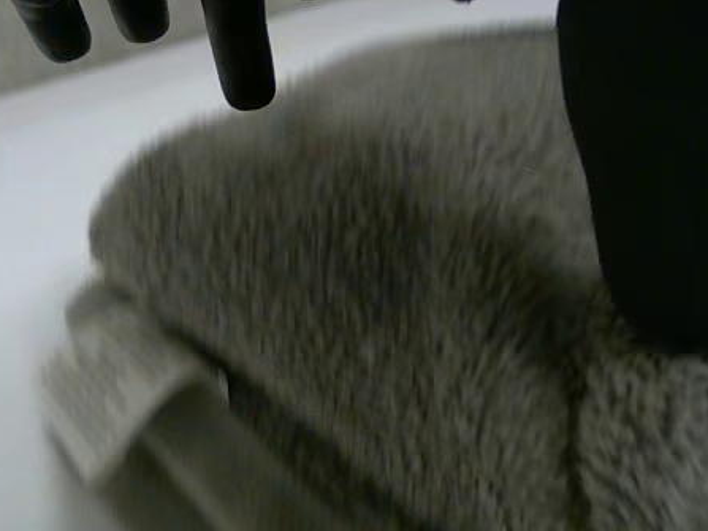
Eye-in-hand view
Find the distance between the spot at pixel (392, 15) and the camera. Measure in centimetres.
I'd say 72.7cm.
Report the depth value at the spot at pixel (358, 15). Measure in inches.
27.9in, roughly.
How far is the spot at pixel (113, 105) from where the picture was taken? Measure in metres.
0.614m.
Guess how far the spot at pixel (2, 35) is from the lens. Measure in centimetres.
Roughly 55.0cm.
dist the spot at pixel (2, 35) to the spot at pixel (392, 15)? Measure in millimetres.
Looks like 419mm.
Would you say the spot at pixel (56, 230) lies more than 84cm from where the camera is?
no
